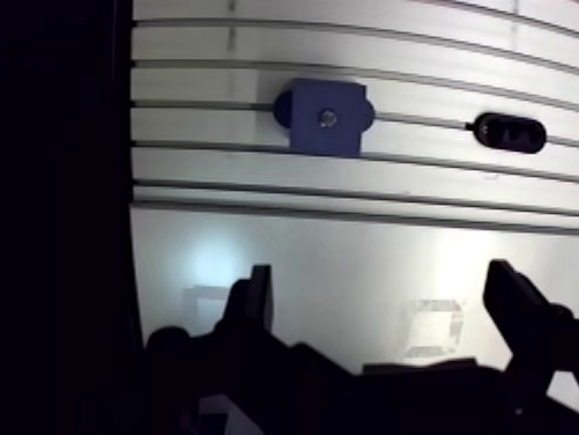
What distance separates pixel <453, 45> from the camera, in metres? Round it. about 0.49 m
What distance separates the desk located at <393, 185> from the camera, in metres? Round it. about 0.54 m
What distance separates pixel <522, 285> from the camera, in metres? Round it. about 0.14 m
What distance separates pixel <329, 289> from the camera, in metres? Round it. about 0.58 m
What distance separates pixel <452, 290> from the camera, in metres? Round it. about 0.58 m
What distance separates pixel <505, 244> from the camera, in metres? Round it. about 0.55 m
